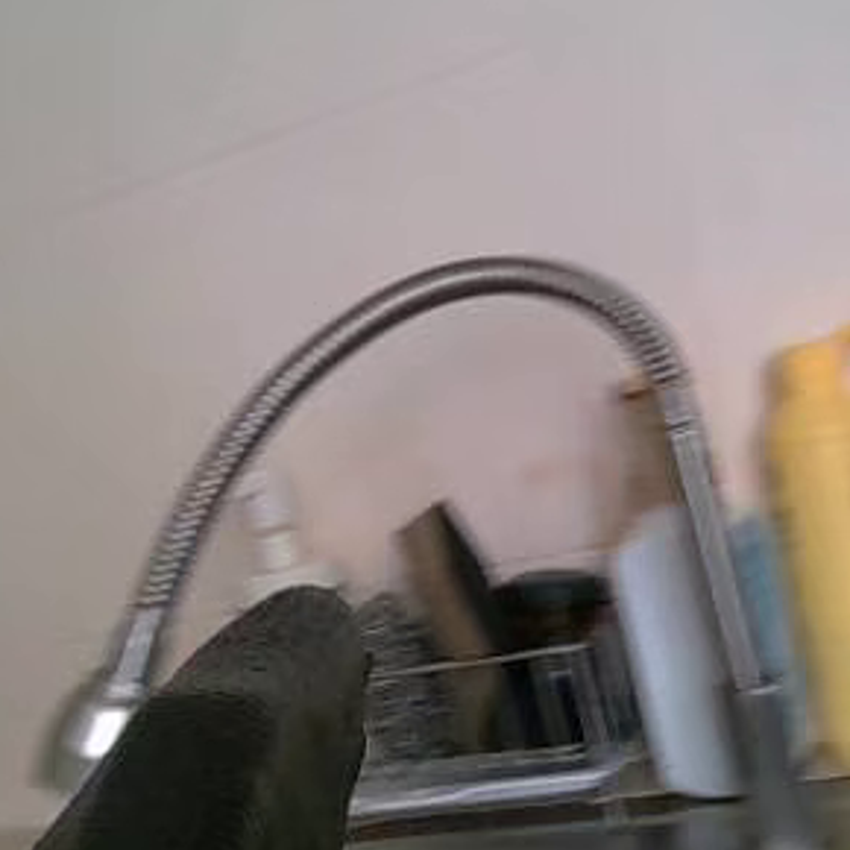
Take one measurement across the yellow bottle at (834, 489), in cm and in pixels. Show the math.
Actual size ~ 17.9 cm
Endpoints: (827, 340), (847, 765)
Apparent size = sqrt((847 - 827)**2 + (765 - 340)**2) = 425 px
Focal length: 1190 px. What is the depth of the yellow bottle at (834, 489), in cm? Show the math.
Depth = focal length * actual size / apparent size = 1190 * 17.9 / 425 = 50.1 cm
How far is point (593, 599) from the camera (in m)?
0.57
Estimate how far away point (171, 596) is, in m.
0.41
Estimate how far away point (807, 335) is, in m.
0.54
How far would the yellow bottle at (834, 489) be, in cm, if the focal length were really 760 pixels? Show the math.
Depth = focal length * actual size / apparent size = 760 * 17.9 / 425 = 32.0 cm
